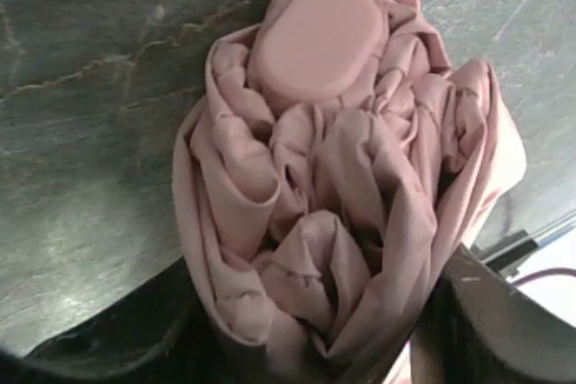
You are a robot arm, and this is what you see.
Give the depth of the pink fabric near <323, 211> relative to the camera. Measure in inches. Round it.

4 in

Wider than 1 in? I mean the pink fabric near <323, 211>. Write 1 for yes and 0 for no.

1

